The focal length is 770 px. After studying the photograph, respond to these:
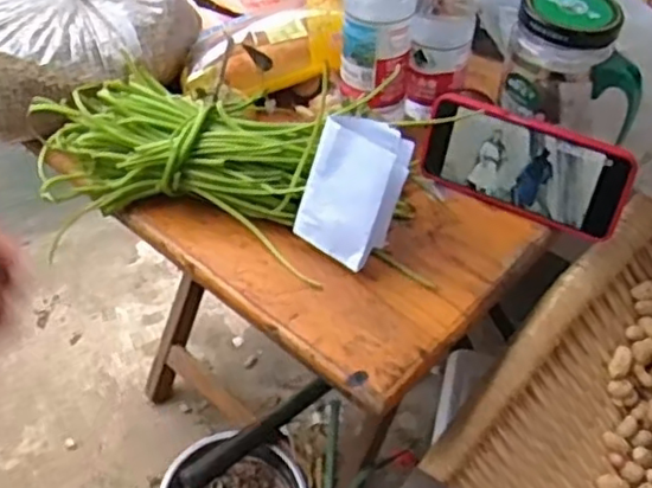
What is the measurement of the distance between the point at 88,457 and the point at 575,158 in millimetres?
779

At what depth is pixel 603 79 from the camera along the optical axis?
23.93 inches

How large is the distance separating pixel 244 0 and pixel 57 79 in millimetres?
319

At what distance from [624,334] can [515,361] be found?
11.9 cm

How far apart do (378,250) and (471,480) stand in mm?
181

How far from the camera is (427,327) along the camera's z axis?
57.4cm

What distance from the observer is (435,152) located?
0.680 meters

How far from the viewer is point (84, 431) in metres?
1.105

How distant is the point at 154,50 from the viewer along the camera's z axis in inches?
27.85

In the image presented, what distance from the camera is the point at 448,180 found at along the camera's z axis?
0.682 m

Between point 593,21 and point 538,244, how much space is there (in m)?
0.182

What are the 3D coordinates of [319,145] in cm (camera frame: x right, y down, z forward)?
(-0.5, -7.8, 59.3)

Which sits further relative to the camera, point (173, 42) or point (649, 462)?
point (173, 42)

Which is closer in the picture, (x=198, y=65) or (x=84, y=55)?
(x=84, y=55)

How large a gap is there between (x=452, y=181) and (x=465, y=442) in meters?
0.218

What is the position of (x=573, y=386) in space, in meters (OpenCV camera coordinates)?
(0.197, 0.112, 0.648)

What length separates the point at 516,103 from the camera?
2.117 feet

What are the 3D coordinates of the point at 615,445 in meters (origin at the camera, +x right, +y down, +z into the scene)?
(0.229, 0.158, 0.648)

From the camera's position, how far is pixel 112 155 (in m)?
0.627

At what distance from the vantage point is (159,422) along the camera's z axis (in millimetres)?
1120
